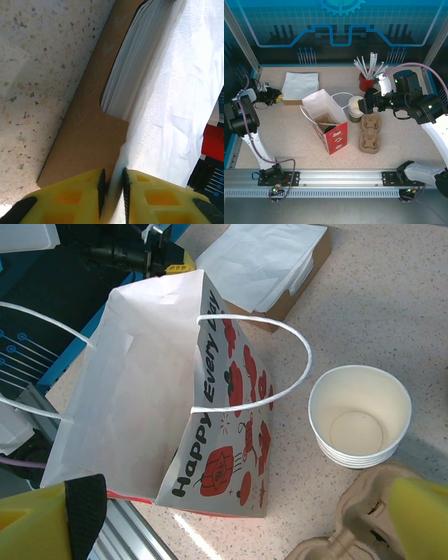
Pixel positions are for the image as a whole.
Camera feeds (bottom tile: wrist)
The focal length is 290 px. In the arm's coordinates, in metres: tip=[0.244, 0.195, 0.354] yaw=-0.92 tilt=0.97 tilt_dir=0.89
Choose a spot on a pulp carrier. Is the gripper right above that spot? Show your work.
Pulp carrier: pixel (350, 538)
Where the gripper would land: (327, 520)
Offset right in the image ≈ 0.026 m
Offset up in the image ≈ -0.019 m
Image right, in the arm's axes = (cos(yaw), sin(yaw)) = (cos(-0.92), sin(-0.92)) = (0.606, -0.796)
Image up, in the arm's axes = (-sin(yaw), cos(yaw)) = (0.796, 0.606)
Move = offset right · image right + offset up · image up = 0.026 · (0.606, -0.796) + (-0.019) · (0.796, 0.606) = (0.001, -0.032) m
Goal = tip + move = (0.244, 0.195) + (0.001, -0.032) = (0.245, 0.163) m
Distance to move = √(0.001² + (-0.032)²) = 0.032 m
Lined up (within 0.02 m)? 0.032 ≥ 0.02, so no
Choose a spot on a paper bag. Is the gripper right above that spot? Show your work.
Paper bag: pixel (149, 388)
Where the gripper would land: (327, 520)
Offset right in the image ≈ -0.185 m
Offset up in the image ≈ 0.151 m
Image right, in the arm's axes = (cos(yaw), sin(yaw)) = (cos(-0.92), sin(-0.92)) = (0.606, -0.796)
Image up, in the arm's axes = (-sin(yaw), cos(yaw)) = (0.796, 0.606)
Move = offset right · image right + offset up · image up = -0.185 · (0.606, -0.796) + 0.151 · (0.796, 0.606) = (0.008, 0.239) m
Goal = tip + move = (0.244, 0.195) + (0.008, 0.239) = (0.252, 0.434) m
Distance to move = √(0.008² + 0.239²) = 0.239 m
Lined up (within 0.02 m)? 0.239 ≥ 0.02, so no
